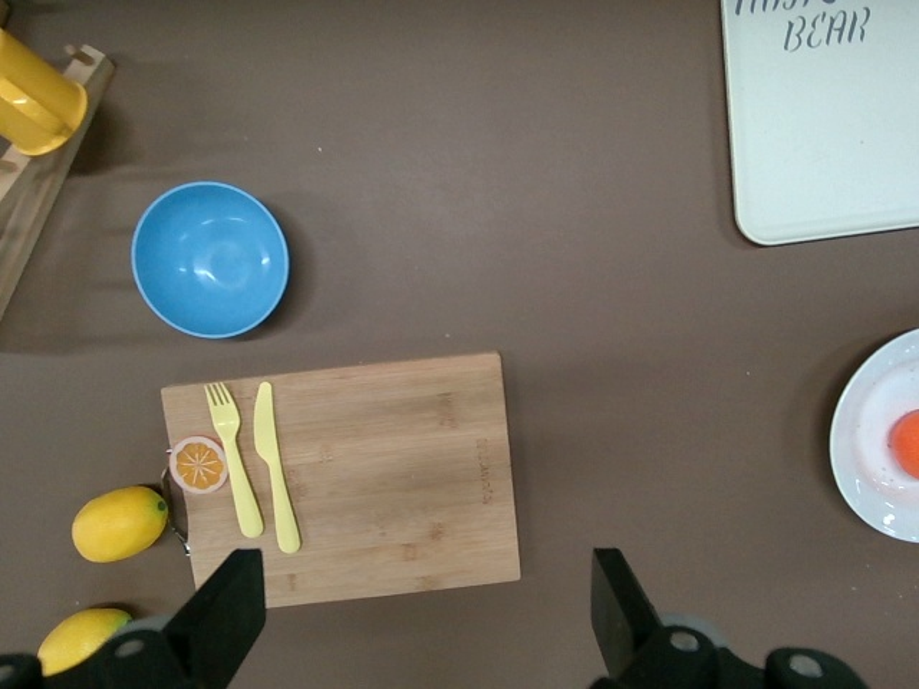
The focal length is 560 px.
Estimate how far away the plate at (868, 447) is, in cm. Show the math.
Physical span ≈ 18.0 cm
Opposite edges: (873, 352), (873, 527)
Apparent span = 527 - 352 = 175 px
Distance from the camera = focal length · physical span / apparent span = 560 · 18.0 / 175 = 57.6 cm
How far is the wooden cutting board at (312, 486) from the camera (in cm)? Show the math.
Physical span ≈ 34.1 cm
Opposite edges: (171, 502), (510, 466)
Apparent span = √((510 - 171)² + (502 - 466)²) = 341 px
Distance from the camera = focal length · physical span / apparent span = 560 · 34.1 / 341 = 56.0 cm
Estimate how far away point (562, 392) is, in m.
0.56
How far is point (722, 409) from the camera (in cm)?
56.7
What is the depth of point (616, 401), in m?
0.56
